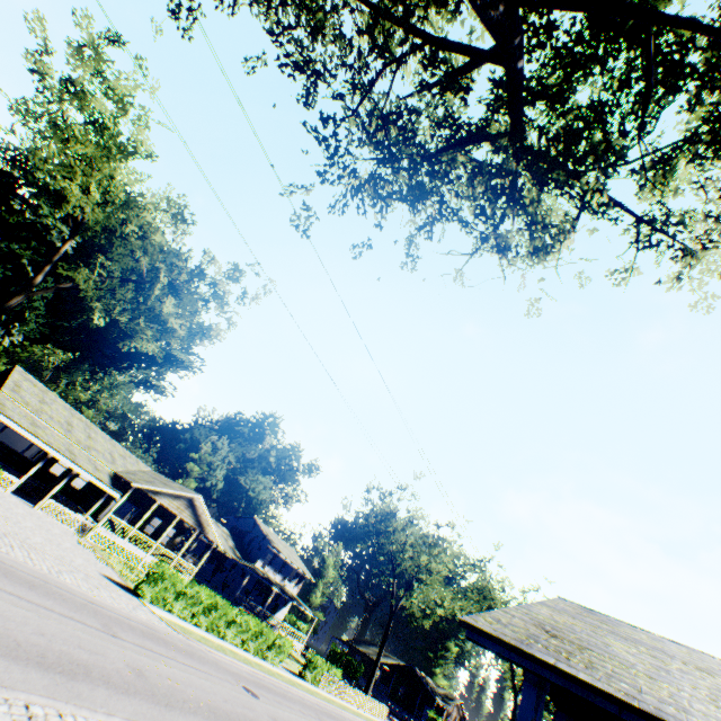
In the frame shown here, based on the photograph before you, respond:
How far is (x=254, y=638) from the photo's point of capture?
85.2ft

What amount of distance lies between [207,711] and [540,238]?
18.0 metres

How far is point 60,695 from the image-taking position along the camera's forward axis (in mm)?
7766

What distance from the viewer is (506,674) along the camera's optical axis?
7194cm

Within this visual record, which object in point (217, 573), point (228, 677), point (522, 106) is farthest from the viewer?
point (217, 573)

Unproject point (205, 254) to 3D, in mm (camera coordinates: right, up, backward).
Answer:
(-11299, 7766, -26297)

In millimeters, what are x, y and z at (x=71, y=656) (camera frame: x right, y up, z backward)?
(-7715, -7896, -9625)

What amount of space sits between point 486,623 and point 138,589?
23424mm

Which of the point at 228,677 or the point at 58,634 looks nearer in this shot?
the point at 58,634

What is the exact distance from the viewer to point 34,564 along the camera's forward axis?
1423 cm

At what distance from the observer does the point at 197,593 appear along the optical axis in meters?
22.7

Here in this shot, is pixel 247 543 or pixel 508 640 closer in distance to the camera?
pixel 508 640

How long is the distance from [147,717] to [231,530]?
48229 millimetres

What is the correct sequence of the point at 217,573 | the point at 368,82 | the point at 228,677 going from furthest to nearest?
the point at 217,573, the point at 228,677, the point at 368,82

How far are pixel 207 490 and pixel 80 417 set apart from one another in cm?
3267

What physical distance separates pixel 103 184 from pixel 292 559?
161ft

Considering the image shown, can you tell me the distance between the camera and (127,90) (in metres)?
17.1

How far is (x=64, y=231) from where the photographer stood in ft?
142

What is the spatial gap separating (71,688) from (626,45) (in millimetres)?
18022

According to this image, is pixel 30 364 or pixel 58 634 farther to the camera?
pixel 30 364

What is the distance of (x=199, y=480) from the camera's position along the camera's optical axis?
6031 centimetres

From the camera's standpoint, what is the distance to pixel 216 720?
11.8 m

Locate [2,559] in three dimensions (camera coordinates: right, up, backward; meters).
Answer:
(-12.66, -7.04, -12.76)
